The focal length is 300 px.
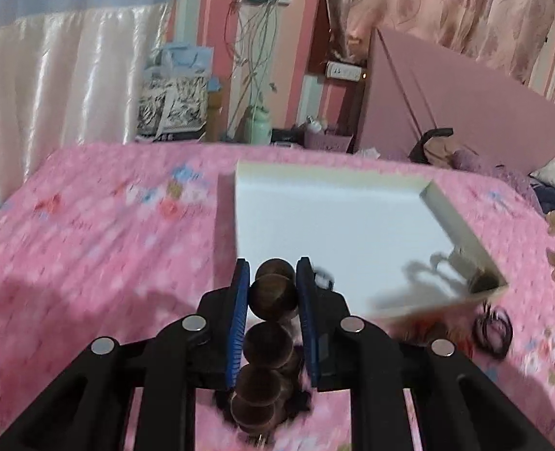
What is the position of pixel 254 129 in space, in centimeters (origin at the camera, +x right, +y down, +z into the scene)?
(-8.8, -37.2, 112.4)

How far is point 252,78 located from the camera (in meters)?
1.048

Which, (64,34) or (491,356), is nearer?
(491,356)

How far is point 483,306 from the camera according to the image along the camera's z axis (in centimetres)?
29.4

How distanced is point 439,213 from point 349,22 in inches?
36.04

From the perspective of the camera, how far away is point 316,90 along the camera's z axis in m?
1.118

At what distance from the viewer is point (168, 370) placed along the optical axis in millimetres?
59

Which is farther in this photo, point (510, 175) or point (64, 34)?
point (510, 175)

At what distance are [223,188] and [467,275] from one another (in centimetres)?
33.4

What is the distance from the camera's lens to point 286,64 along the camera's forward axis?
1029 mm

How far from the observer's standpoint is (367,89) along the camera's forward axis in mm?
1029

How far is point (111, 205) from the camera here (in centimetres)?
31.7

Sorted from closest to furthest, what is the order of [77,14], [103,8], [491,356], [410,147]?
[491,356] < [77,14] < [103,8] < [410,147]

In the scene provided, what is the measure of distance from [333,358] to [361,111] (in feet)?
3.913

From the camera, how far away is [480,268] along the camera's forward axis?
29.6 cm

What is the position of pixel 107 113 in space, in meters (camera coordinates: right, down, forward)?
(-0.342, -0.218, 0.499)

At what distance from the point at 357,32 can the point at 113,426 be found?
127.2cm
